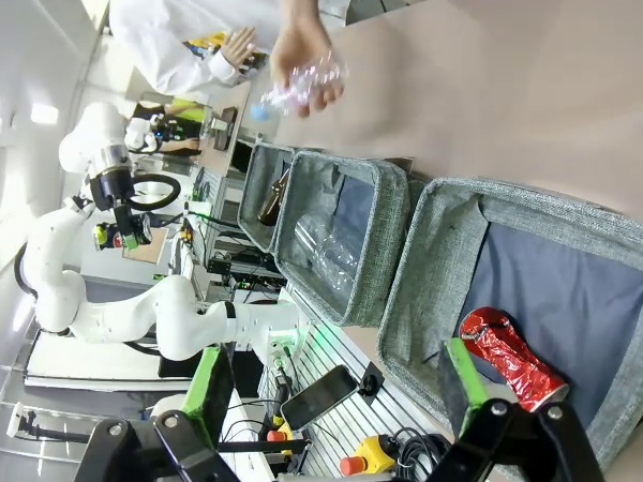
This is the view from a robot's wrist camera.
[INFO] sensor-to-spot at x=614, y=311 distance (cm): 27
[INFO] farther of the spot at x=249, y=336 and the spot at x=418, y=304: spot at x=249, y=336
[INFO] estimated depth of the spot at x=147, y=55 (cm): 99
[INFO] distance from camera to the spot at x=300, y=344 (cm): 105
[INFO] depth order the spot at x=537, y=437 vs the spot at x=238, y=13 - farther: spot at x=238, y=13
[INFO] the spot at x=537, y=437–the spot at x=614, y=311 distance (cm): 26
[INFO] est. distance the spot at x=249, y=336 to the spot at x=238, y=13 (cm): 94
